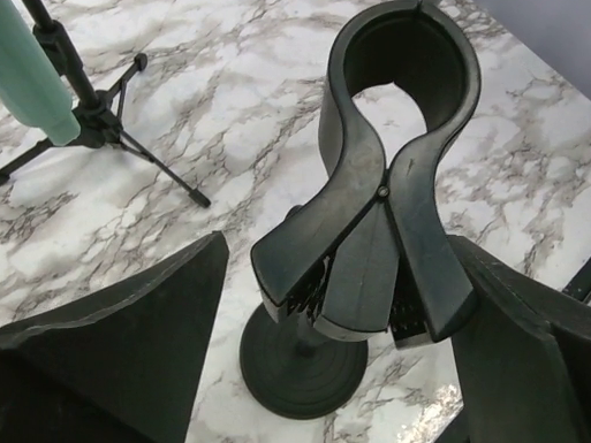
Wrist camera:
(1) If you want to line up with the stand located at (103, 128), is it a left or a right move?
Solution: Left, that's it.
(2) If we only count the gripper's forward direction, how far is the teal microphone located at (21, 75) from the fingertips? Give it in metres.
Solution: That'd be 0.110 m.
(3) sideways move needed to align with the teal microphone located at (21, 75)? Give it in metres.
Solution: That's 0.164 m to the left.
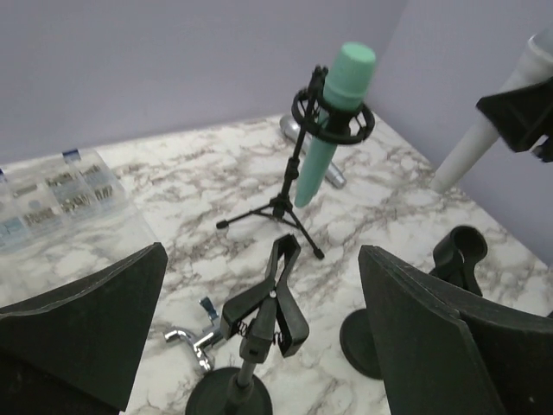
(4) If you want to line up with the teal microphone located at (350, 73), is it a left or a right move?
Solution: Right, that's it.
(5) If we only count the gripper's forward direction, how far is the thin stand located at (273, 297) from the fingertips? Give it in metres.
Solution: That'd be 0.011 m.
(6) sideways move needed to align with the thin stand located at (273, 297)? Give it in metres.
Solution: That's 0.003 m to the right.
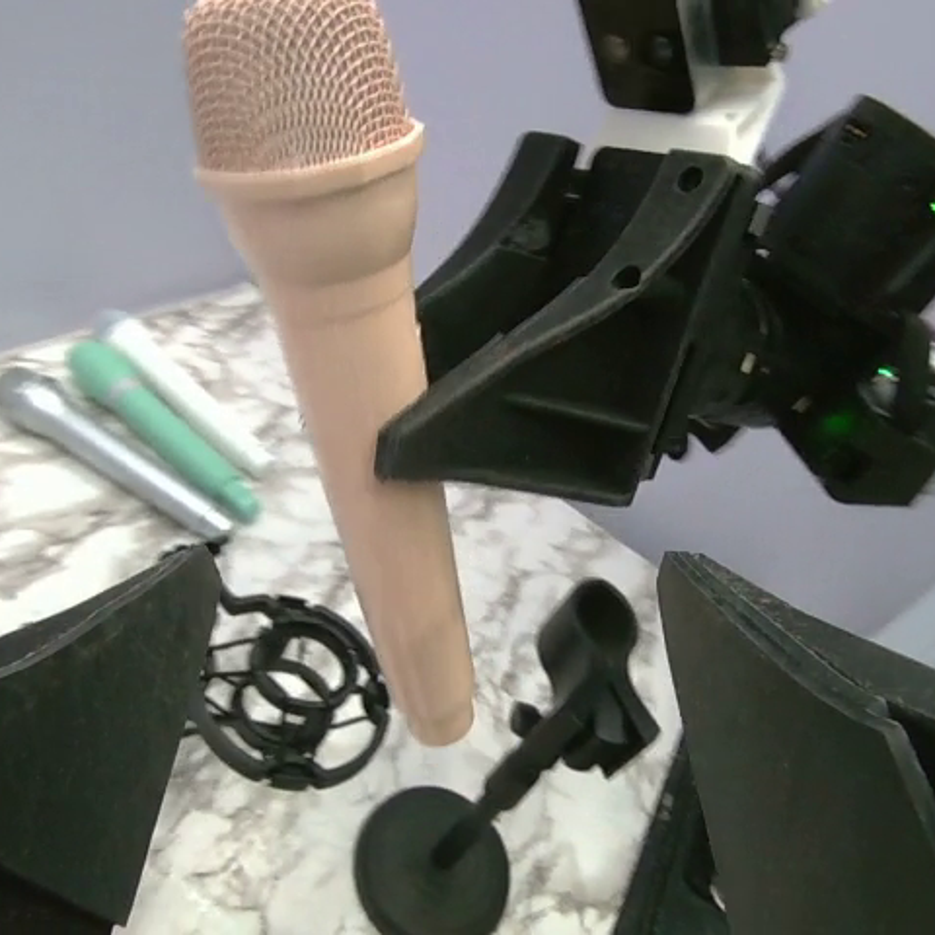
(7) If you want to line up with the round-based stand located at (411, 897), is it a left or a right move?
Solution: Left, that's it.
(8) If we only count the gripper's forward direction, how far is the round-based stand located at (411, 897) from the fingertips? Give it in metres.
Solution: That'd be 0.023 m.
